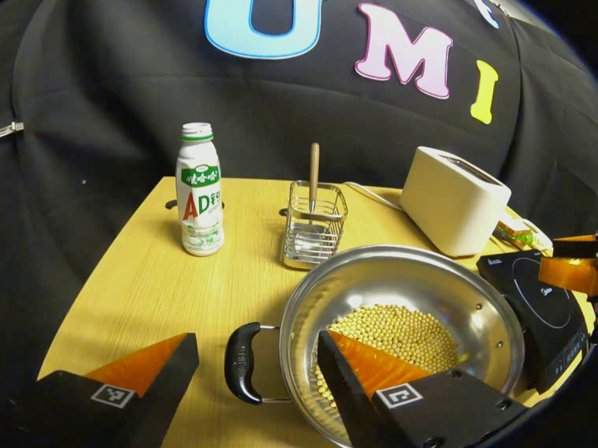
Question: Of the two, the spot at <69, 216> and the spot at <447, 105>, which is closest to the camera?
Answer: The spot at <69, 216>

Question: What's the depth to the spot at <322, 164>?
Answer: Around 716 mm

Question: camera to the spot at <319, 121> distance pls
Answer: Around 632 mm

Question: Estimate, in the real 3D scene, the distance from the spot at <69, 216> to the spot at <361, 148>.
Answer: Around 849 mm

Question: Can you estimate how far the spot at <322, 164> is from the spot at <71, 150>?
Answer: Around 684 mm

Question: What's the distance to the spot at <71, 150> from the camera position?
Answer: Around 408 mm

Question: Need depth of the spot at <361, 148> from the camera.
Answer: Around 710 mm

